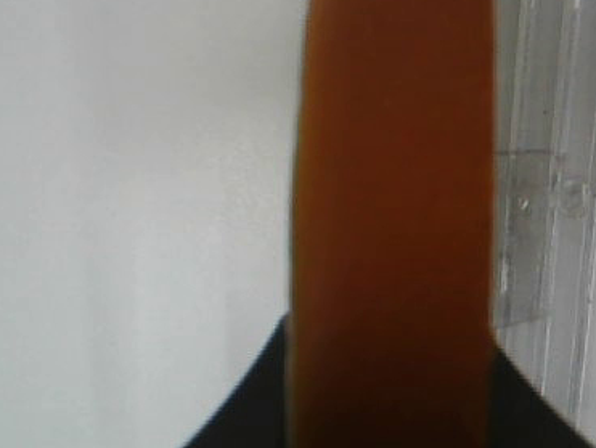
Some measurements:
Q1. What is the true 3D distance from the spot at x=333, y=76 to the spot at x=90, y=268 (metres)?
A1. approx. 0.163 m

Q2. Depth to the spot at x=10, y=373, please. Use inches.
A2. approx. 9.2 in

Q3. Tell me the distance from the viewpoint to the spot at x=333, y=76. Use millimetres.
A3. approx. 71 mm

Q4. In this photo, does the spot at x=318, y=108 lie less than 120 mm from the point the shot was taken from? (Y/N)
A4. Y

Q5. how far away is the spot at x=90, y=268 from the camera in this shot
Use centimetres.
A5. approx. 22.1 cm

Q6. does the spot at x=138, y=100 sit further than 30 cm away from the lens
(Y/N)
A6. N

